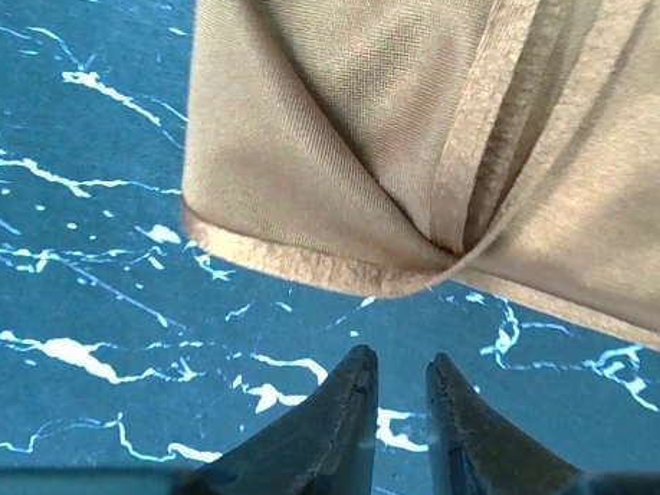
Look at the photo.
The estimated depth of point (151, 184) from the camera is 0.181 metres.
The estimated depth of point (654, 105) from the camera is 0.122 metres.
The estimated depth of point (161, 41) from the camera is 0.159 metres.
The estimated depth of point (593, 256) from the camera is 0.139 metres.
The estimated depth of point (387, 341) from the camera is 0.181 metres.
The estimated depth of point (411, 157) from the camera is 0.130 metres.
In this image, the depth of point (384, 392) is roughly 0.190 metres.
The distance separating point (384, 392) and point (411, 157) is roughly 0.087 metres.
